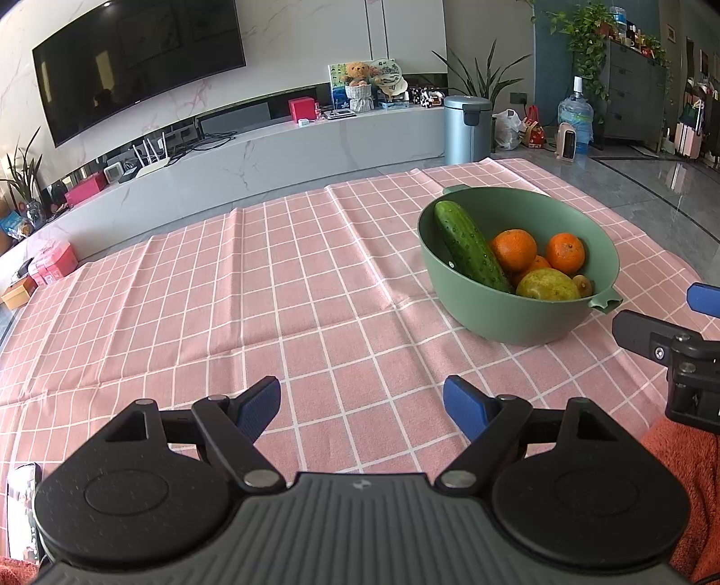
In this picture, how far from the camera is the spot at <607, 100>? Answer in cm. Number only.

166.0

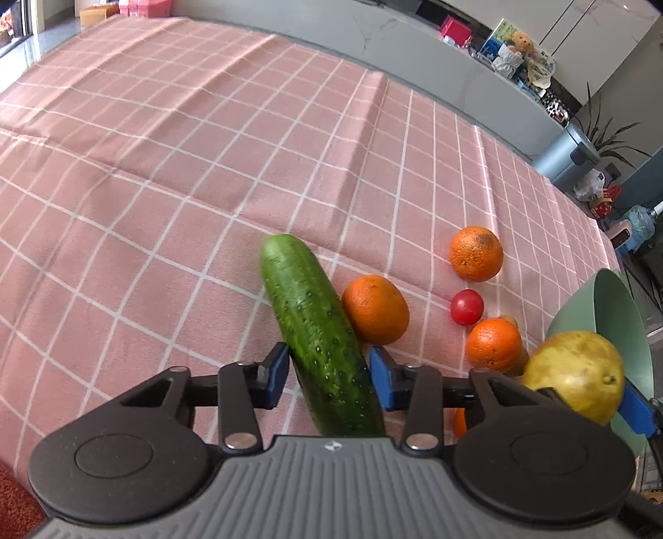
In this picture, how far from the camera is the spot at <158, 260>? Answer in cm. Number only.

17.2

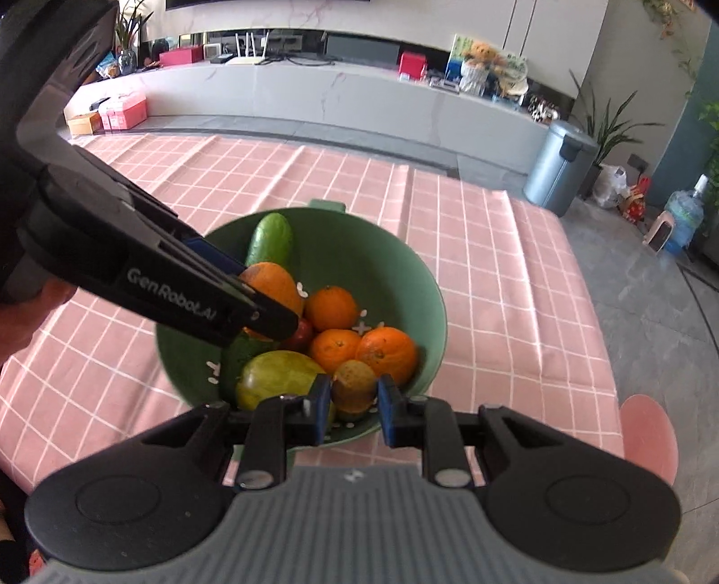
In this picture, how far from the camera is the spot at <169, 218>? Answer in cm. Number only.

16.7

